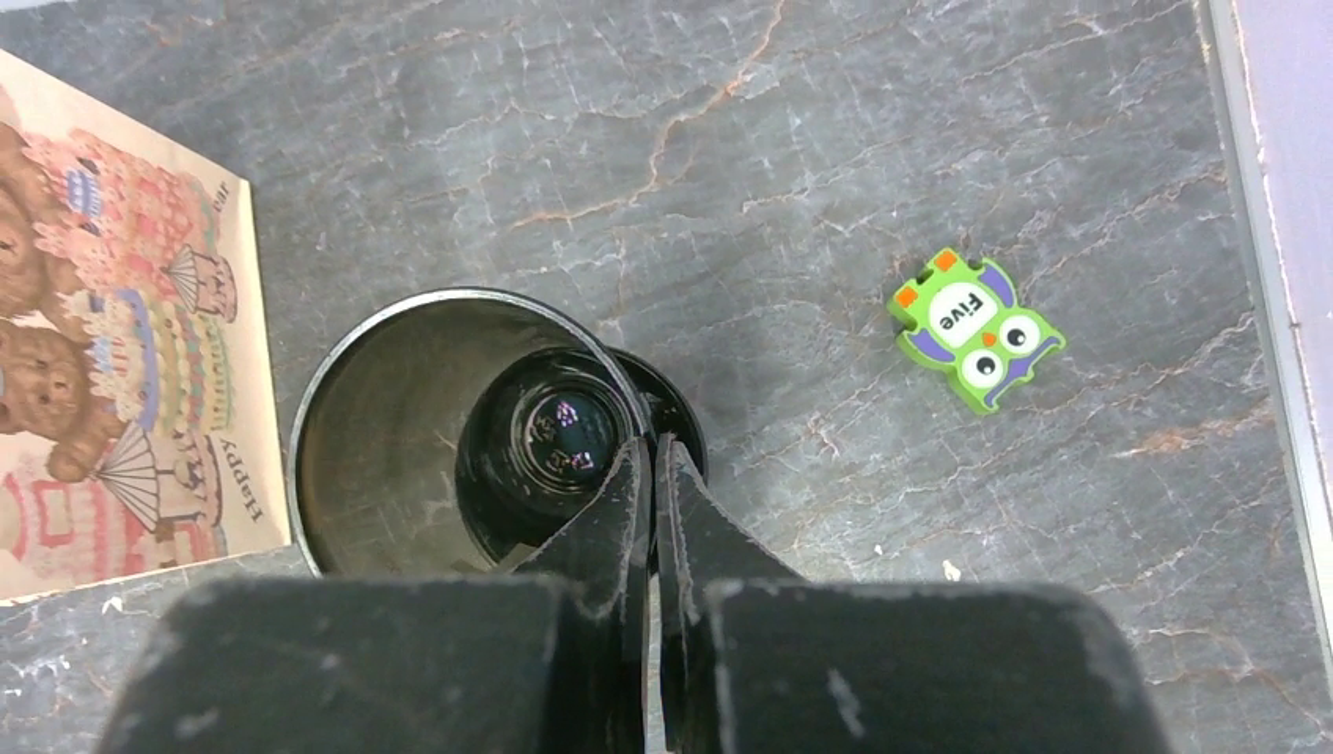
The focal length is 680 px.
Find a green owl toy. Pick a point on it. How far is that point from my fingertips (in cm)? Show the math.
Where the fingertips would meet: pixel (655, 455), depth ≈ 15.0 cm
Green owl toy: pixel (973, 336), depth ≈ 30.9 cm
Forward = object depth - fingertip depth = 30.9 - 15.0 = 15.9 cm
Right of the fingertips ≈ 14.3 cm
Down from the fingertips ≈ -3.6 cm
Straight-line distance = √(forward² + right² + down²) = √(15.9² + 14.3² + (-3.6)²) = 21.7 cm
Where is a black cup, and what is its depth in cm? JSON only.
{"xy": [469, 412], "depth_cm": 21.1}
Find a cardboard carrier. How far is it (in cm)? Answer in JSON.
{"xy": [140, 464], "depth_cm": 28.3}
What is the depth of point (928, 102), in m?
0.344
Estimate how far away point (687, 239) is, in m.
0.352
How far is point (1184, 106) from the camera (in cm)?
32.8
